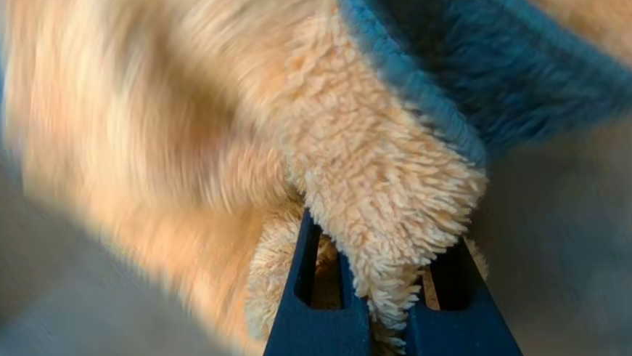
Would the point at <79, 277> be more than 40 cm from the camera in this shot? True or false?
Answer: False.
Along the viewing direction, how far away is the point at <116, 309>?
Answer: Around 25.7 cm.
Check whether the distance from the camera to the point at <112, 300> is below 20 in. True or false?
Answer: True.
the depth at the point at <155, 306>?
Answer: Around 24.2 cm.
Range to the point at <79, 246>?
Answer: Around 23.8 cm.
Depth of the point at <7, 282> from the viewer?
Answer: Around 29.2 cm.
